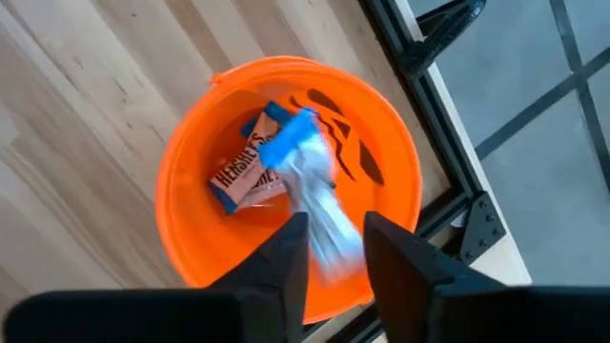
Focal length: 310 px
### Distance from camera: which is greater, the spot at x=443, y=50 or the spot at x=365, y=136?
Of the spot at x=443, y=50 and the spot at x=365, y=136, the more remote from the camera is the spot at x=443, y=50.

### I want to know how far the spot at x=491, y=55 is from the camera.
The spot at x=491, y=55 lies at roughly 134.5 cm from the camera.

### Farther one, the spot at x=224, y=135 or the spot at x=438, y=157?
Depth comparison of the spot at x=224, y=135 and the spot at x=438, y=157: the farther is the spot at x=438, y=157.

### how far is the spot at x=511, y=221 from the spot at x=574, y=198 in real life
The real-world distance between the spot at x=574, y=198 and the spot at x=511, y=221 is approximately 45.5 cm.

